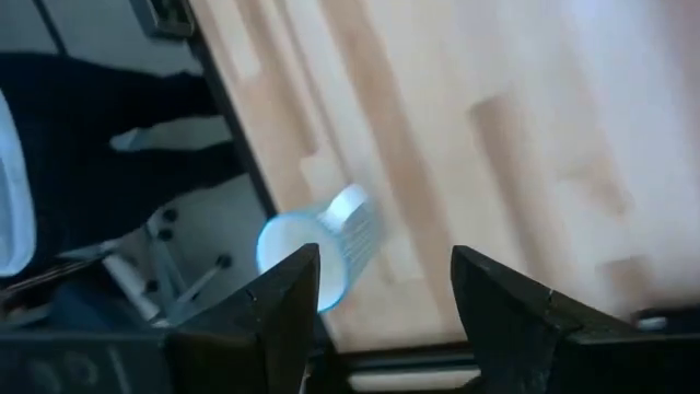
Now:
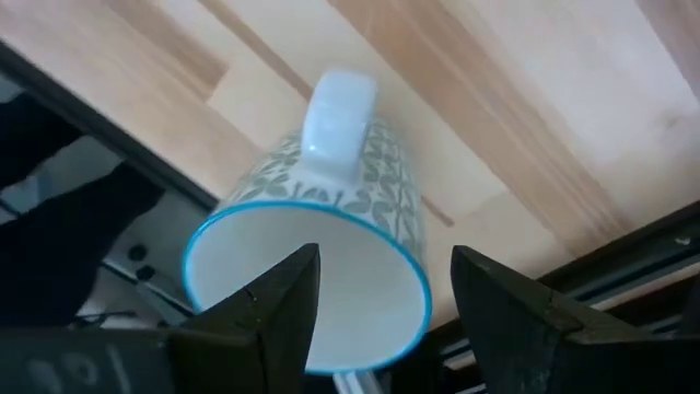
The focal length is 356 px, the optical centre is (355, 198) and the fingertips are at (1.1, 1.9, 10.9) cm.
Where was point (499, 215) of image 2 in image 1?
[415, 291]
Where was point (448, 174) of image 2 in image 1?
[397, 254]
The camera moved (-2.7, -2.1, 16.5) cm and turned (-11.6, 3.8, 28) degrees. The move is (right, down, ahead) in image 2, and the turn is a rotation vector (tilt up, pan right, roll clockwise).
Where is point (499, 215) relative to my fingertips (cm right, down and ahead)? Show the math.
Match in image 1: (415, 291)
Lens distortion: small
With the camera's turn undone = (415, 291) rotated by (11.6, -3.8, -28) degrees = (409, 187)
Disparity in x = 409 - 499 = -90 px
Pixels from centre = 409 - 355 = 54 px
Depth = (focal length * move right - pixels from centre * move ahead) / disparity = (356 * (-2.7) - 54 * 16.5) / (-90) = (-961.2 - 891) / (-90) = -1852.2 / (-90) = 20.6 cm
Right of the camera = (x - centre x) * depth / focal length = (499 - 355) * 20.6 / 356 = 8.3 cm
Down from the camera = (y - centre y) * depth / focal length = (215 - 198) * 20.6 / 356 = 1.0 cm
Offset = (right, down, depth) - fingertips = (8.3, 1.0, 20.6) - (1.1, 1.9, 10.9) = (7.2, -0.9, 9.7) cm
If I closed now, would that point be between the fingertips? no
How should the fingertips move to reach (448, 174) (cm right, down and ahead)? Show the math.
Match in image 1: (397, 254)
Lens distortion: small
With the camera's turn undone = (397, 254) rotated by (11.6, -3.8, -28) degrees = (378, 164)
Disparity in x = 378 - 448 = -70 px
Pixels from centre = 378 - 355 = 23 px
Depth = (focal length * move right - pixels from centre * move ahead) / disparity = (356 * (-2.7) - 23 * 16.5) / (-70) = (-961.2 - 379.5) / (-70) = -1340.7 / (-70) = 19.2 cm
Right of the camera = (x - centre x) * depth / focal length = (448 - 355) * 19.2 / 356 = 5.0 cm
Down from the camera = (y - centre y) * depth / focal length = (174 - 198) * 19.2 / 356 = -1.3 cm
Offset = (right, down, depth) - fingertips = (5.0, -1.3, 19.2) - (1.1, 1.9, 10.9) = (3.9, -3.2, 8.3) cm
If I closed now, would that point be between the fingertips? no
